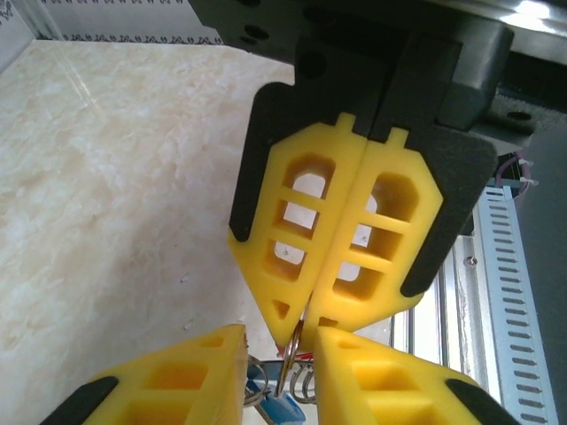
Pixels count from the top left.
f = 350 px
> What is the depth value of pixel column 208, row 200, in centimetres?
43.0 cm
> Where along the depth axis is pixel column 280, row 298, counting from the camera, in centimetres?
9.3 cm
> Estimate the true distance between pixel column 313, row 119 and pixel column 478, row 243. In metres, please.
0.357 m
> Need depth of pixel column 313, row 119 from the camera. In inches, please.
3.0 in
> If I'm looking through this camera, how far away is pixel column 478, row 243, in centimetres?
36.5 cm
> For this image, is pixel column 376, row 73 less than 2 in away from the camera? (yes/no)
no
